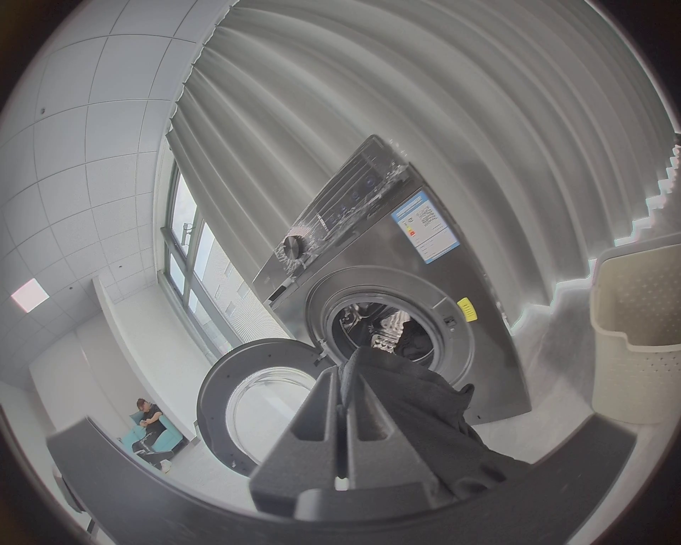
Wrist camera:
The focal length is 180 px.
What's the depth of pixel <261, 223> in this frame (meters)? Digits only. 0.993
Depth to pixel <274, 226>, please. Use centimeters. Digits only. 97.2
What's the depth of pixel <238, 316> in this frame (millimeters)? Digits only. 2168
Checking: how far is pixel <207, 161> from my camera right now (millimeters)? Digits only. 1027
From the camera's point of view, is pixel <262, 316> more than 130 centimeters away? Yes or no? Yes
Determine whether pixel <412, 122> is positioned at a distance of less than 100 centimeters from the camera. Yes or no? Yes
